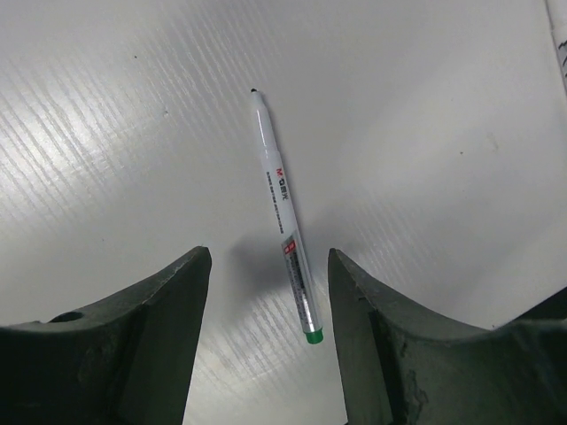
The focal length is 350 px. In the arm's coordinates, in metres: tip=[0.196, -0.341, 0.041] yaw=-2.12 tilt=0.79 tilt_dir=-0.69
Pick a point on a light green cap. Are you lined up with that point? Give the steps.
Light green cap: at (314, 336)
Where the gripper would land if it went straight down: (279, 249)
Gap right in the picture ≈ 0.017 m
Gap up in the picture ≈ -0.047 m
Picture right, in the arm's axes = (cos(yaw), sin(yaw)) = (cos(-2.12), sin(-2.12)) = (-0.522, -0.853)
Picture up, in the arm's axes = (-sin(yaw), cos(yaw)) = (0.853, -0.522)
Move = gap right × picture right + gap up × picture up = 0.017 × (-0.522, -0.853) + (-0.047) × (0.853, -0.522) = (-0.049, 0.010) m
Target = tip + move = (0.196, -0.341) + (-0.049, 0.010) = (0.147, -0.331) m
Length of the move = √((-0.049)² + 0.010²) = 0.050 m
Lined up (within 0.02 m)? 0.050 ≥ 0.02, so no
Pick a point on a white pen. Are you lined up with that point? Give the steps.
White pen: at (292, 247)
Where the gripper would land if it went straight down: (279, 249)
Gap right in the picture ≈ 0.007 m
Gap up in the picture ≈ 0.001 m
Picture right, in the arm's axes = (cos(yaw), sin(yaw)) = (cos(-2.12), sin(-2.12)) = (-0.522, -0.853)
Picture up, in the arm's axes = (-sin(yaw), cos(yaw)) = (0.853, -0.522)
Move = gap right × picture right + gap up × picture up = 0.007 × (-0.522, -0.853) + 0.001 × (0.853, -0.522) = (-0.003, -0.006) m
Target = tip + move = (0.196, -0.341) + (-0.003, -0.006) = (0.193, -0.347) m
Length of the move = √((-0.003)² + (-0.006)²) = 0.007 m
Lined up (within 0.02 m)? 0.007 < 0.02, so yes
